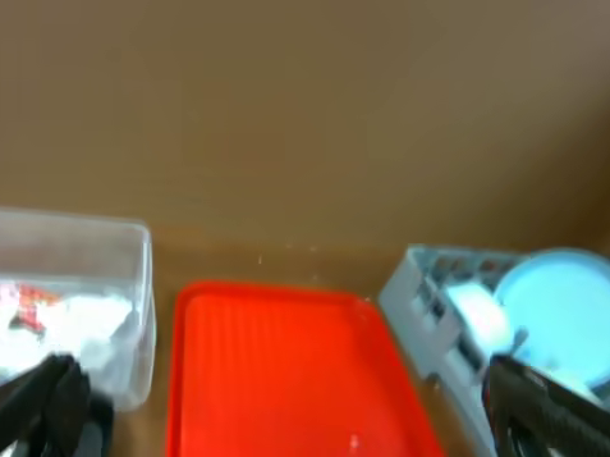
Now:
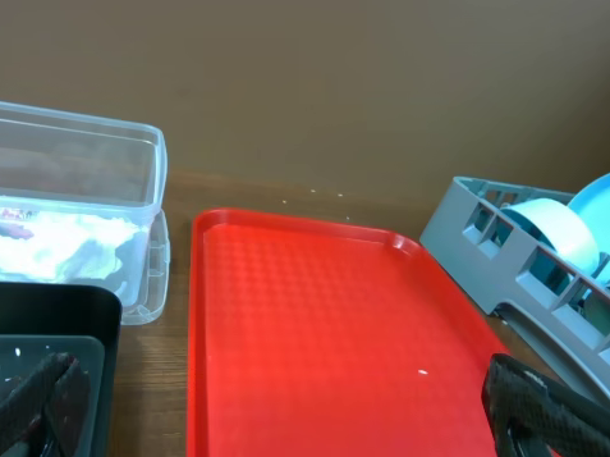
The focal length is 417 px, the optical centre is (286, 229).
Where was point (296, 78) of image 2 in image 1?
[272, 155]
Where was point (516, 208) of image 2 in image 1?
[450, 291]
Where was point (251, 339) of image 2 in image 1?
[218, 417]
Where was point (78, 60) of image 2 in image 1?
[79, 147]
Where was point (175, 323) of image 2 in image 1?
[160, 403]
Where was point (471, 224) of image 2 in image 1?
[418, 295]
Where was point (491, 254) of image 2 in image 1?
[429, 328]
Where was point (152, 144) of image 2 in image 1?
[140, 239]
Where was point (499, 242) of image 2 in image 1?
[438, 317]
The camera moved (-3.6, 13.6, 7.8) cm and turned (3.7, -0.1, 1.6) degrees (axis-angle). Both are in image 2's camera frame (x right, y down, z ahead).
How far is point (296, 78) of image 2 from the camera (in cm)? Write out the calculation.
Same point in image 1: (272, 155)
Lens distortion: small
Without the rotation = (272, 155) rotated by (-3.7, 0.1, -1.6) degrees = (271, 183)
Disparity in y = 183 - 78 = 105 px
Pixels from centre = 183 - 229 = -46 px
Depth = (focal length · move down - pixels from centre · move ahead) / disparity = (417 · 13.6 - (-46) · 7.8) / 105 = (5671.2 - (-358.8)) / 105 = 6030 / 105 = 57.4 cm
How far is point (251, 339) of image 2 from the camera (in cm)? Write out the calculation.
Same point in image 1: (218, 417)
Lens distortion: small
Without the rotation = (218, 417) rotated by (-3.7, 0.1, -1.6) degrees = (222, 452)
Disparity in y = 452 - 339 = 113 px
Pixels from centre = 452 - 229 = 223 px
Depth = (focal length · move down - pixels from centre · move ahead) / disparity = (417 · 13.6 - 223 · 7.8) / 113 = (5671.2 - 1739.4) / 113 = 3931.8 / 113 = 34.8 cm
